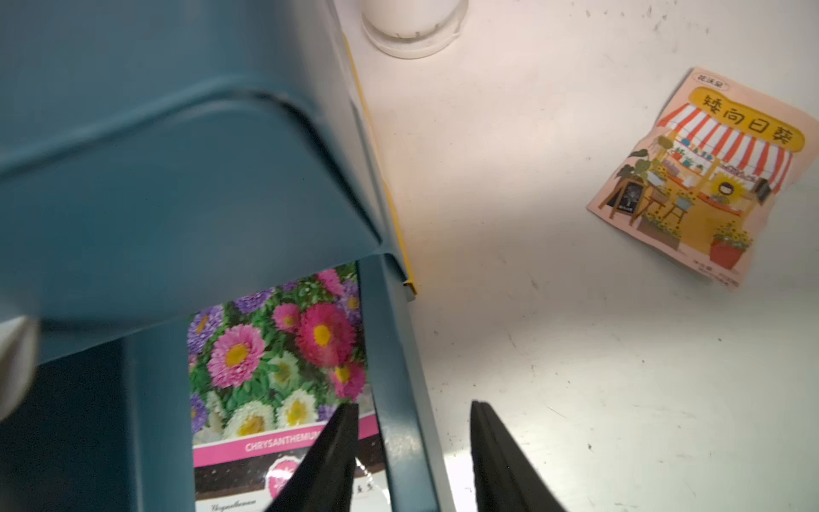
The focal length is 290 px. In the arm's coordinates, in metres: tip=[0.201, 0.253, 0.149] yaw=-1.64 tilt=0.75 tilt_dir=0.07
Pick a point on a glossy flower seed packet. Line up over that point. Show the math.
Glossy flower seed packet: at (275, 363)
Where the gripper would land: (432, 374)
Gap right in the image ≈ -0.088 m
Gap up in the image ≈ 0.011 m
Image right, in the arm's axes = (cos(yaw), sin(yaw)) = (cos(-1.64), sin(-1.64)) = (-0.069, -0.998)
Image up, in the arm's axes = (-sin(yaw), cos(yaw)) = (0.998, -0.069)
Move = gap right * image right + gap up * image up = -0.088 * (-0.069, -0.998) + 0.011 * (0.998, -0.069) = (0.017, 0.087) m
New position = tip + move = (0.201, 0.253) + (0.017, 0.087) = (0.218, 0.340) m
Distance to move = sqrt(0.017^2 + 0.087^2) = 0.089 m
Lined up to begin with (within 0.02 m)? 0.089 >= 0.02, so no
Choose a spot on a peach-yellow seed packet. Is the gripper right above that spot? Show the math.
Peach-yellow seed packet: at (704, 178)
Where the gripper would land: (432, 374)
Gap right in the image ≈ 0.235 m
Gap up in the image ≈ 0.153 m
Image right, in the arm's axes = (cos(yaw), sin(yaw)) = (cos(-1.64), sin(-1.64)) = (-0.069, -0.998)
Image up, in the arm's axes = (-sin(yaw), cos(yaw)) = (0.998, -0.069)
Move = gap right * image right + gap up * image up = 0.235 * (-0.069, -0.998) + 0.153 * (0.998, -0.069) = (0.136, -0.245) m
New position = tip + move = (0.201, 0.253) + (0.136, -0.245) = (0.337, 0.008) m
Distance to move = sqrt(0.136^2 + (-0.245)^2) = 0.280 m
Lined up (within 0.02 m)? 0.280 >= 0.02, so no
